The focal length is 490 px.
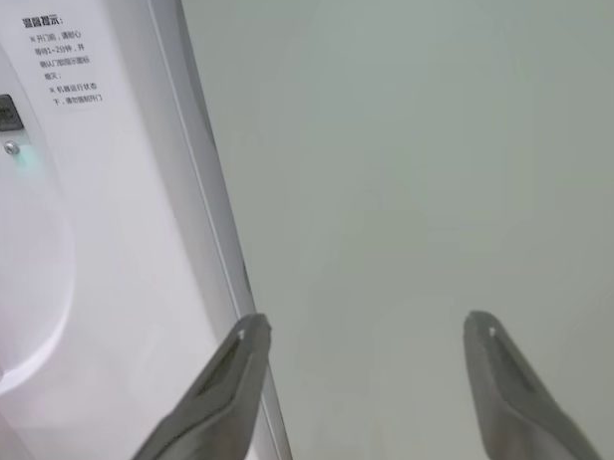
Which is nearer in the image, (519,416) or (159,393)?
(519,416)

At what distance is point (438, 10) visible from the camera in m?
0.28

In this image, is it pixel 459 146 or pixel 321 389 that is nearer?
pixel 459 146

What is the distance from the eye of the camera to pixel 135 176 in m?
0.33

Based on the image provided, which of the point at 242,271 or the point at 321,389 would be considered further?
the point at 321,389

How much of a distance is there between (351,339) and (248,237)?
0.393 feet

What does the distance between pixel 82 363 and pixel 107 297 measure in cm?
8.3

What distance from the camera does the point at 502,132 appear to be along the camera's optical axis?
30.3 cm

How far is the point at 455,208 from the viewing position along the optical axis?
0.33 metres

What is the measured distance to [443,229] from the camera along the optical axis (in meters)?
0.34

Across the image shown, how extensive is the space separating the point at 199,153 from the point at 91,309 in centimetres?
15.4

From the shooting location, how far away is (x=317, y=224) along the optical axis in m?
0.35

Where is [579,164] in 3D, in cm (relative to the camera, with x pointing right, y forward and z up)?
(17.7, 30.6, 4.3)

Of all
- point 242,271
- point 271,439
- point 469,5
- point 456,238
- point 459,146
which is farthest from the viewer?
point 271,439

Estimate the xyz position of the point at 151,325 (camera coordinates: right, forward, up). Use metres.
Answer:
(-0.121, 0.391, -0.075)

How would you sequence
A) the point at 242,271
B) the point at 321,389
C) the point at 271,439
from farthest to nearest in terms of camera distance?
the point at 271,439 > the point at 321,389 > the point at 242,271

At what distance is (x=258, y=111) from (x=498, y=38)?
0.15m

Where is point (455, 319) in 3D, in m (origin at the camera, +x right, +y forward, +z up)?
(0.118, 0.374, -0.071)

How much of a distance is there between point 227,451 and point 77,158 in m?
0.29

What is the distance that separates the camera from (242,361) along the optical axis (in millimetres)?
91

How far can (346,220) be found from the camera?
13.55 inches

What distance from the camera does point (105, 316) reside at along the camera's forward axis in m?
0.39

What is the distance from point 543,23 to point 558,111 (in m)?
0.05
